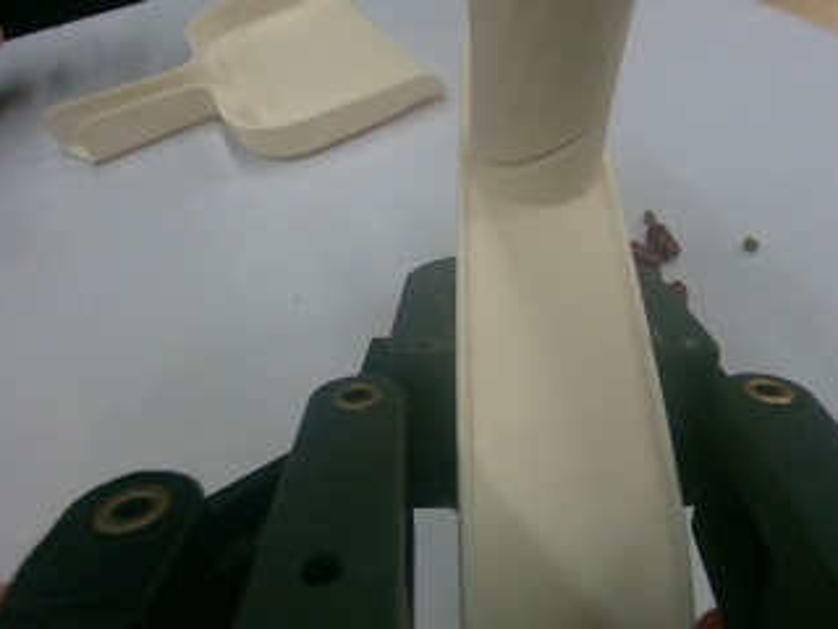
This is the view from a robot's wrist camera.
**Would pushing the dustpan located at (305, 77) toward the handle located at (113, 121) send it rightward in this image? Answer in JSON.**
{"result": "no"}

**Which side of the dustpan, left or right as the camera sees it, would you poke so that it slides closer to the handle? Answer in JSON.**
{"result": "right"}

